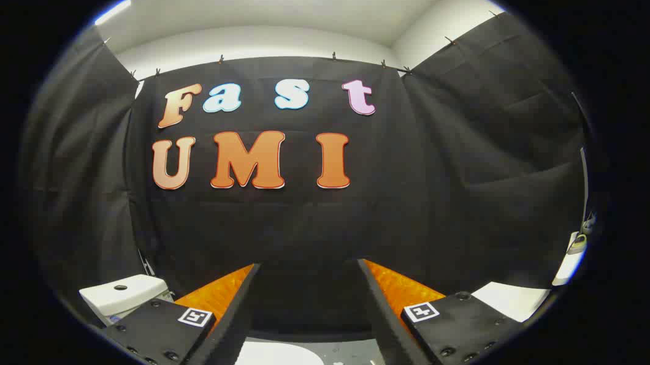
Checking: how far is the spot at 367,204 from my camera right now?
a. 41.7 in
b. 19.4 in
a
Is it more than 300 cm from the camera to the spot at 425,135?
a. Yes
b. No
b
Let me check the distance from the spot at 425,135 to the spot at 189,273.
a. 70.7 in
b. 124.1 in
a
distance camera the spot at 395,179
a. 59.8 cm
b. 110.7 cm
b
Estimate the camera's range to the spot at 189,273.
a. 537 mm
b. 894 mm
b
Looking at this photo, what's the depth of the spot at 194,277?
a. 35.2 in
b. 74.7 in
a
